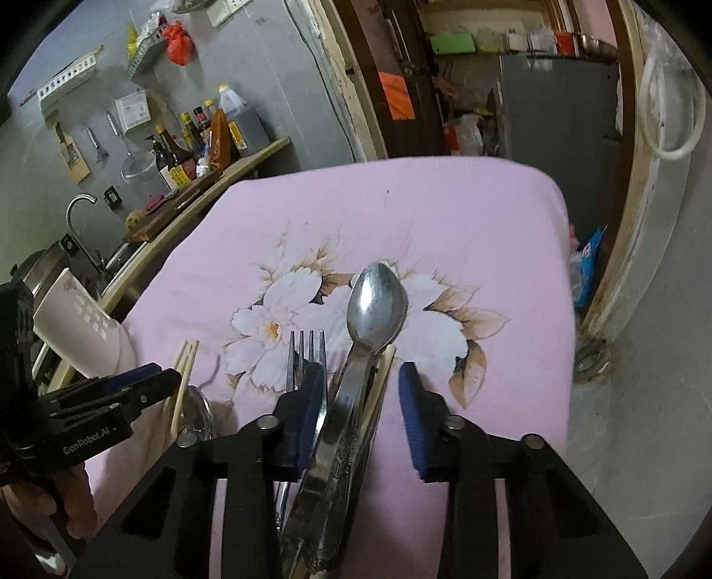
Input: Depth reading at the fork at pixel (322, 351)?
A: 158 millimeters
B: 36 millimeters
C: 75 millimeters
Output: A
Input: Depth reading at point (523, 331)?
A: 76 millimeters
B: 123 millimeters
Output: B
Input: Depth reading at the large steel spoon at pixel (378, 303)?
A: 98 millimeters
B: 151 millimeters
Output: B
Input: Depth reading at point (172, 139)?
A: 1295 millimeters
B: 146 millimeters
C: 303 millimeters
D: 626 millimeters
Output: D
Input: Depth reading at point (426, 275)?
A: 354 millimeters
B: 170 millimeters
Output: B
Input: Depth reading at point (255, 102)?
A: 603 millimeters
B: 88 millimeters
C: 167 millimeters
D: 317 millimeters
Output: A
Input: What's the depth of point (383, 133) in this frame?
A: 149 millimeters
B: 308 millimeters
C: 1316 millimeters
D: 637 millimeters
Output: D
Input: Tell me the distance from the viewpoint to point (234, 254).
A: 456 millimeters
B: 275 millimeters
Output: B
